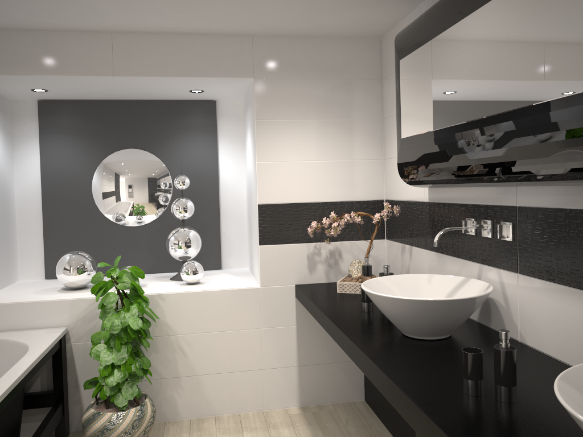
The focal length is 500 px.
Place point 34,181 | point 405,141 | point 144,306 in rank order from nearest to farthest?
point 405,141, point 144,306, point 34,181

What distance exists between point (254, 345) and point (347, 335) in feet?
4.33

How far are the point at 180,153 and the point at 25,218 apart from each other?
128cm

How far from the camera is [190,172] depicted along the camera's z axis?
410 cm

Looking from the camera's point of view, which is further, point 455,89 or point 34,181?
point 34,181

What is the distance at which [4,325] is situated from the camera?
3116 millimetres

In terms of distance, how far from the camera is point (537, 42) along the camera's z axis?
152cm

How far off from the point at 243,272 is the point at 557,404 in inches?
110

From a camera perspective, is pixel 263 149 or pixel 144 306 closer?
pixel 144 306

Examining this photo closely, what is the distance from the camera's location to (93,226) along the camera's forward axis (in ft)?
13.0

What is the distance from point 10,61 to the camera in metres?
3.09

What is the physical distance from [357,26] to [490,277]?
182 centimetres

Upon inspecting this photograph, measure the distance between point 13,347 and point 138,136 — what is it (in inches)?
70.8

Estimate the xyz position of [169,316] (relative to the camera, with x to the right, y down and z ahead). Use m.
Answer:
(-0.79, 0.75, 3.29)

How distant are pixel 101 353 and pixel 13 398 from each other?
49 cm

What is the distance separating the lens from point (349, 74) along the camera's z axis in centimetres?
347

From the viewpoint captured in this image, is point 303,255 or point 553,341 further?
point 303,255

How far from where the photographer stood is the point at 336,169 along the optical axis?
3.47 metres

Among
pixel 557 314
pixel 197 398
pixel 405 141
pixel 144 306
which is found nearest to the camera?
pixel 557 314

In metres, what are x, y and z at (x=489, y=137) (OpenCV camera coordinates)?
(0.71, -0.23, 1.80)

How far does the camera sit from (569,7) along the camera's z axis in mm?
1382

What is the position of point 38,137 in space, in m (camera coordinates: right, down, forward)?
(-1.96, -0.50, 3.92)

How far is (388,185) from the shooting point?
136 inches
